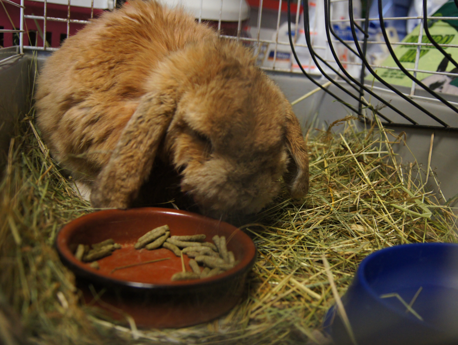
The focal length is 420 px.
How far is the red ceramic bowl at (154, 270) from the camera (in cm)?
26.8
